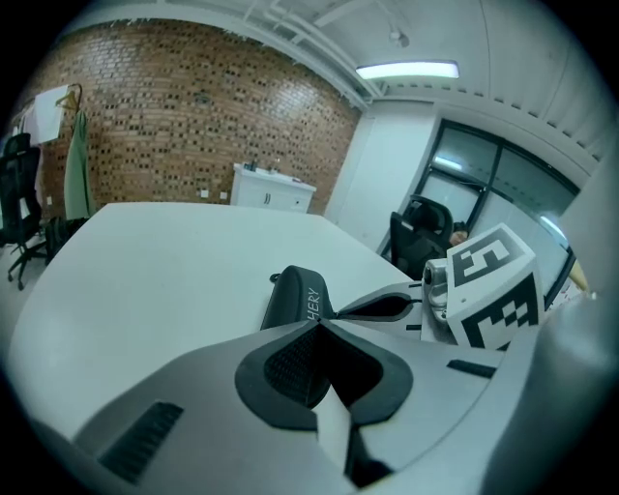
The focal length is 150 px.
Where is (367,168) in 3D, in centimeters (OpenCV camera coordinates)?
(81.8, -126.8, 209.7)

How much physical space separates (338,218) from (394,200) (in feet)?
3.327

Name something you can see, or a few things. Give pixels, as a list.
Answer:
- case (290,296)

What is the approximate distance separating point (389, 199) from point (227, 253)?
215.9 cm

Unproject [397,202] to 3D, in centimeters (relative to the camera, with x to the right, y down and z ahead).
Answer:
(112.7, -62.8, 181.0)

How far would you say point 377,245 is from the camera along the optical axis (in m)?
2.071

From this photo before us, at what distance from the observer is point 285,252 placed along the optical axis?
30.6cm

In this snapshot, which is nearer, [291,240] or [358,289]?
[358,289]

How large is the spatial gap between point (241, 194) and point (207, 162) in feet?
2.048

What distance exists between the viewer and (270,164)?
1765 millimetres

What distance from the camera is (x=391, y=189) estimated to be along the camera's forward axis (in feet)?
6.108

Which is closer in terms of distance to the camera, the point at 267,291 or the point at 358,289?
the point at 267,291

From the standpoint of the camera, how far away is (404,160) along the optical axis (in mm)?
1664

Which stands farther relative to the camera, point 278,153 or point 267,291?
point 278,153

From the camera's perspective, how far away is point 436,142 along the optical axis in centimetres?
149.5

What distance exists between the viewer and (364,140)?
6.769ft

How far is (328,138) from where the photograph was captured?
6.570ft

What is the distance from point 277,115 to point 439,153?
2320 millimetres
